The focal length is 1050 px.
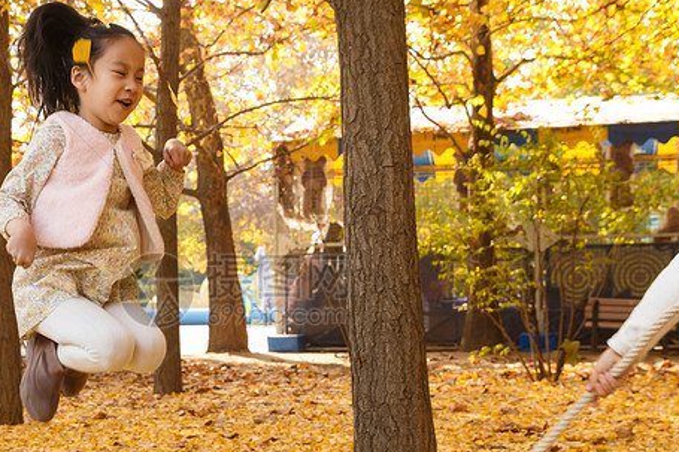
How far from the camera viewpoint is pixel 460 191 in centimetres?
1505

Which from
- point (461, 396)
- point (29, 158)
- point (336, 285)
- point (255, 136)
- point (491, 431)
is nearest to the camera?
point (29, 158)

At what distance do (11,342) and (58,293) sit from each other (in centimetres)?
531

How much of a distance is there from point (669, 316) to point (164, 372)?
8.46m

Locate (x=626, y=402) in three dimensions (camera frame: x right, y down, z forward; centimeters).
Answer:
(259, 161, 973)

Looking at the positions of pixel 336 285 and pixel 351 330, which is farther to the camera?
pixel 336 285

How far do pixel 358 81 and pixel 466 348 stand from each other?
932 cm

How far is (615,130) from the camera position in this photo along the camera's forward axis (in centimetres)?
1477

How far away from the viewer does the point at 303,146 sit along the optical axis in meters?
13.7

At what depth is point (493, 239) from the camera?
11.4m

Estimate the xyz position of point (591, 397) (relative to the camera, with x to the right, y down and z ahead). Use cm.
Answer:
(66, 45, 280)

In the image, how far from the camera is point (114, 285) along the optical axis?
389 cm

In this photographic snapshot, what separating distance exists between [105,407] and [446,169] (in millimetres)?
9791

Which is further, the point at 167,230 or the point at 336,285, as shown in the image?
the point at 336,285

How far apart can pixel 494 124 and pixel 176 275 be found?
14.8 ft

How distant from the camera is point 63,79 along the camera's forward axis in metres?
3.98

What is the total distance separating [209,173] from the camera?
1386 cm

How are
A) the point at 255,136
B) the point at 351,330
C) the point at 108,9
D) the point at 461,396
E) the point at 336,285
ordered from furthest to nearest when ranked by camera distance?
1. the point at 255,136
2. the point at 336,285
3. the point at 108,9
4. the point at 461,396
5. the point at 351,330

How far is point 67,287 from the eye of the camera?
3.73 m

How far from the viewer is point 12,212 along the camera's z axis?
3527 mm

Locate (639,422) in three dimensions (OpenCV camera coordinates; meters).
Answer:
(2.38, 1.57, 8.54)

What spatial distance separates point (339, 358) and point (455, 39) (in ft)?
15.5
